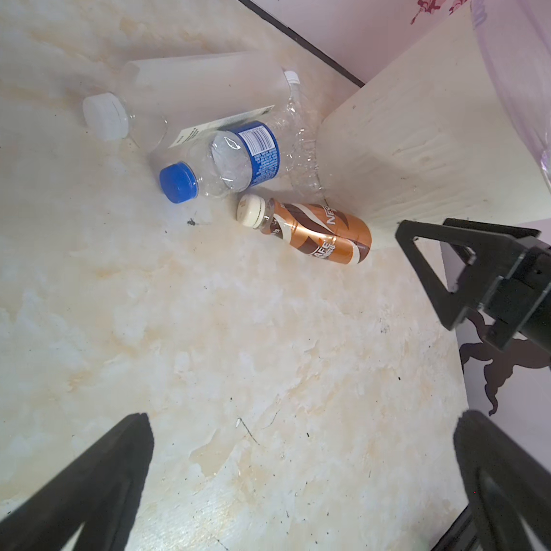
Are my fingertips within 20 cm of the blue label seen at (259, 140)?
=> Nope
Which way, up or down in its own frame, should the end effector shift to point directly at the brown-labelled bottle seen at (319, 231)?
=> Down
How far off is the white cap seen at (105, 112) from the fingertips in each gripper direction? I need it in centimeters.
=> 14 cm left, 7 cm up and 19 cm forward
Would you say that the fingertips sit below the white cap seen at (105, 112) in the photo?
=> Yep
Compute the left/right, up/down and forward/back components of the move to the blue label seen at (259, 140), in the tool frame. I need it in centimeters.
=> 4 cm left, 3 cm up and 26 cm forward
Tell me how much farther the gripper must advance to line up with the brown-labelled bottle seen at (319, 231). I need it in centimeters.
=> Approximately 27 cm
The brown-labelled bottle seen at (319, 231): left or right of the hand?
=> Right
